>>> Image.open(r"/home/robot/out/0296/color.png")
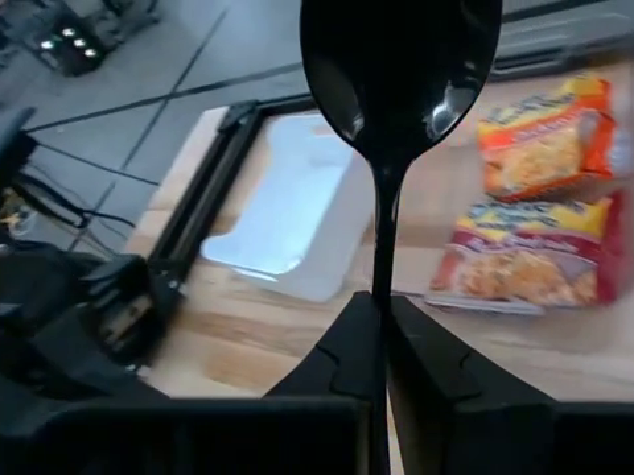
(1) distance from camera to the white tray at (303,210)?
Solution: 0.535 meters.
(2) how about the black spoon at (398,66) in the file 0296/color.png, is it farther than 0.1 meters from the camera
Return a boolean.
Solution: False
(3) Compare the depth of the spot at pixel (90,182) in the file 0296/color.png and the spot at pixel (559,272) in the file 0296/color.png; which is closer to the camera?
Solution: The spot at pixel (559,272) in the file 0296/color.png.
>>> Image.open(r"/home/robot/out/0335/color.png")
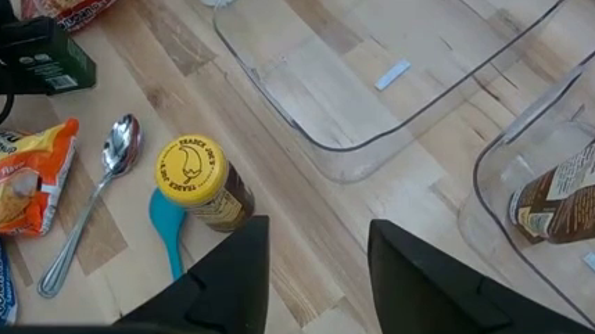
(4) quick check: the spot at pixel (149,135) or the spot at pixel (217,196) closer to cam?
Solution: The spot at pixel (217,196).
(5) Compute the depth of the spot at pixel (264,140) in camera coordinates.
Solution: 0.421 meters.
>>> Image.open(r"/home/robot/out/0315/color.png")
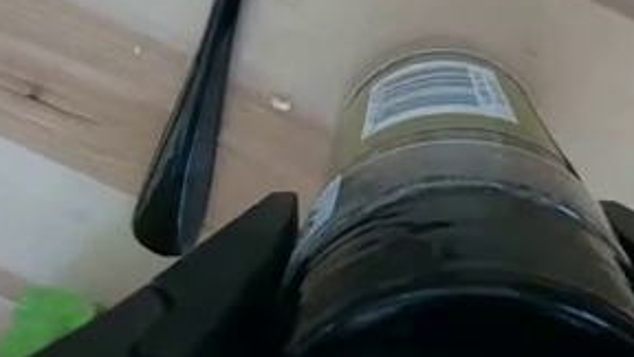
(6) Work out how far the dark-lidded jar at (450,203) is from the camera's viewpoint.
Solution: 0.075 meters.
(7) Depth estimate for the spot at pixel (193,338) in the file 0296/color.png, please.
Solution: 0.519 meters.
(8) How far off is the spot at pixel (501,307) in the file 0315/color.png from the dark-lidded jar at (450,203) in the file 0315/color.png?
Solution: 0.017 meters.
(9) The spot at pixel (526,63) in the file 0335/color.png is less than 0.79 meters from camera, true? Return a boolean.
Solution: True
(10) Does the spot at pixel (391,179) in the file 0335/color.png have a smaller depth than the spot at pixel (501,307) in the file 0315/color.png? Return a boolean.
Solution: False
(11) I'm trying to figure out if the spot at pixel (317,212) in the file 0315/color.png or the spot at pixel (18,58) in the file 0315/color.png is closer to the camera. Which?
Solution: The spot at pixel (317,212) in the file 0315/color.png.
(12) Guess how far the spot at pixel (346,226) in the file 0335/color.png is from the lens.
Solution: 0.385 meters.
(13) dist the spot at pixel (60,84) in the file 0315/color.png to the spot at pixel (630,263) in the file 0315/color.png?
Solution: 0.136 meters.
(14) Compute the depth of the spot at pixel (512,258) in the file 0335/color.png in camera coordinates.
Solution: 0.361 meters.
